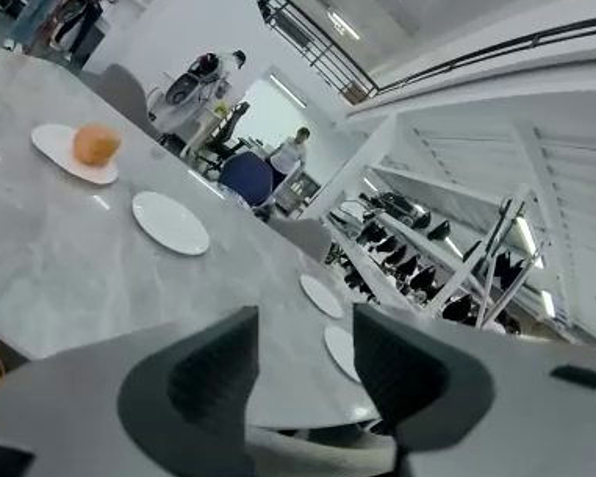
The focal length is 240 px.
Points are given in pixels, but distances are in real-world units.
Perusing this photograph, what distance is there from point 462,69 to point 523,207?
5.448 feet

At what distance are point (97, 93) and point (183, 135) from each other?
240.1 cm

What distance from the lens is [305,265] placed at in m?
0.846

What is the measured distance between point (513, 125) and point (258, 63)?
3460 mm

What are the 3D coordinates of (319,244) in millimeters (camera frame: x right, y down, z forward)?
(136, 41, 1479)

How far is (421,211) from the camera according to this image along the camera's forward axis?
2.412 meters

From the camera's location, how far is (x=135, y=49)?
241.4cm

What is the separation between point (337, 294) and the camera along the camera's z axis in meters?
0.815

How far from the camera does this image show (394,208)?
1.953 metres

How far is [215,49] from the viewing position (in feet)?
8.984

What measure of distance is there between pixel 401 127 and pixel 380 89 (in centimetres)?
288.0

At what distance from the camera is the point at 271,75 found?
4939 millimetres

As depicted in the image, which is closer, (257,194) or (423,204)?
(257,194)

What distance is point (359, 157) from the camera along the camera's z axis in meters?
2.828

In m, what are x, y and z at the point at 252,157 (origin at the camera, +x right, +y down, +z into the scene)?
(-0.392, -0.683, 1.903)

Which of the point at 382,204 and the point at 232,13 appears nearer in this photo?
the point at 382,204

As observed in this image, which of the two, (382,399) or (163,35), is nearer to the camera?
(382,399)

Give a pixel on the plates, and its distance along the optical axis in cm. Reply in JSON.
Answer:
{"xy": [169, 222], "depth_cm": 39.5}
